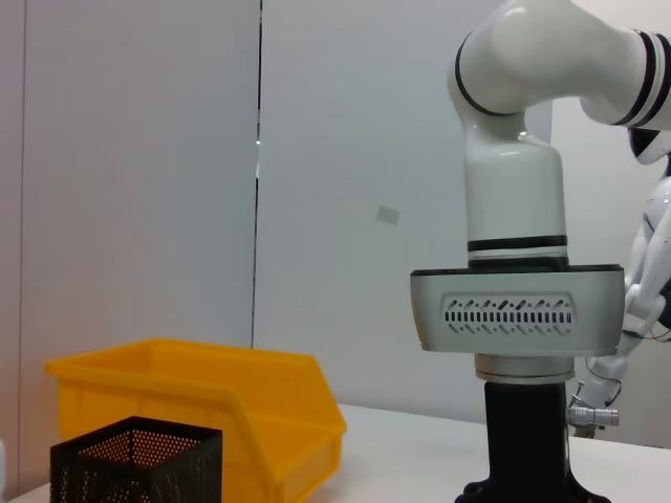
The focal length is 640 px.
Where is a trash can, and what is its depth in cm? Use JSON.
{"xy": [211, 402], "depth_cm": 46.8}
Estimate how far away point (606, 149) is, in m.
2.366
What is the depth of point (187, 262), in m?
0.778
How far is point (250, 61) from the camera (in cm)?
90.5
